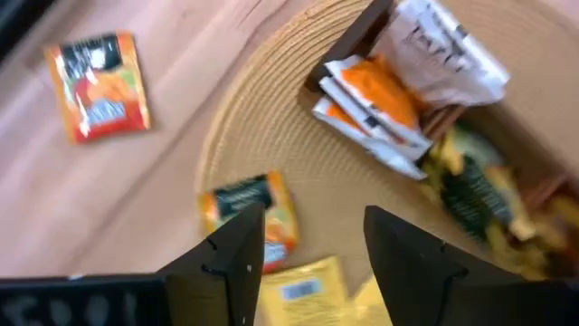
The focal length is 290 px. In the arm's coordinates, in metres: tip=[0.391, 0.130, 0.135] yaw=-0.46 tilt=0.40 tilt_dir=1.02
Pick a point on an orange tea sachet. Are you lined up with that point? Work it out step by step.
Orange tea sachet: at (93, 64)
Spot straight below the gripper: (299, 198)
Offset right in the picture ≈ -0.157 m
Offset up in the picture ≈ 0.102 m
Picture right, in the arm's axes = (cos(yaw), sin(yaw)) = (cos(-0.46), sin(-0.46)) = (0.896, -0.444)
Picture up, in the arm's axes = (-sin(yaw), cos(yaw)) = (0.444, 0.896)
Move = offset right × picture right + offset up × picture up = -0.157 × (0.896, -0.444) + 0.102 × (0.444, 0.896) = (-0.095, 0.161) m
New position = tip + move = (0.391, 0.130) + (-0.095, 0.161) = (0.296, 0.291) m
Distance to move = √((-0.095)² + 0.161²) = 0.187 m
Lined up (within 0.02 m)? 0.187 ≥ 0.02, so no
